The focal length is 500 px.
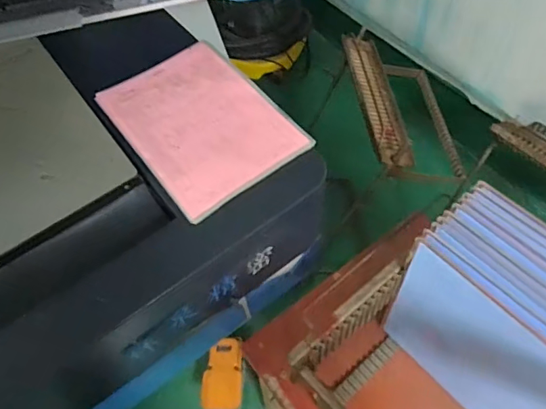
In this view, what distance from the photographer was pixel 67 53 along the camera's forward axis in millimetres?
770

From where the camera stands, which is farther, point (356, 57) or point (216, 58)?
point (356, 57)

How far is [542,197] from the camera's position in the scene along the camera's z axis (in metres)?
1.650

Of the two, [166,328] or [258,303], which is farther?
[258,303]

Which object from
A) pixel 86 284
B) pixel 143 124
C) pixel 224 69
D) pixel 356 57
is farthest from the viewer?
pixel 356 57

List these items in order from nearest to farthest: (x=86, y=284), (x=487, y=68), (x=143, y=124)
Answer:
(x=86, y=284), (x=143, y=124), (x=487, y=68)

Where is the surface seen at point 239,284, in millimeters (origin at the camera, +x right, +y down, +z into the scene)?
(-51, 120, 766)

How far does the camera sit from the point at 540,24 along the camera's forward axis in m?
1.270

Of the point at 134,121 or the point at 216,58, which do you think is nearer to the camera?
the point at 134,121

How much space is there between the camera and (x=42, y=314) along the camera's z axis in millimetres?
661

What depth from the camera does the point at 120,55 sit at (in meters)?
0.795

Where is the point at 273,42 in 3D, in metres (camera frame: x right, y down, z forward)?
(0.002, -0.618, 1.861)

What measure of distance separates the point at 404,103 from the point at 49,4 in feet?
3.975

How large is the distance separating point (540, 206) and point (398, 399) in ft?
3.376

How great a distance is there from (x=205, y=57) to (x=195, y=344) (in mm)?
482

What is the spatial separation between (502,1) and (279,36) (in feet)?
2.662

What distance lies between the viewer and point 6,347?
634mm

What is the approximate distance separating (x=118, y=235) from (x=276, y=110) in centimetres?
30.9

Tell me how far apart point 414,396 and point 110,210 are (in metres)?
0.614

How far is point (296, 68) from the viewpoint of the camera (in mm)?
1950

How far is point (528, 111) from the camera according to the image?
1429mm

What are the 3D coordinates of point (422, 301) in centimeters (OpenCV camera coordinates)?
(22.7, 14.7, 77.7)

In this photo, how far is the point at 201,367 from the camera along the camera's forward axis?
4.385 ft
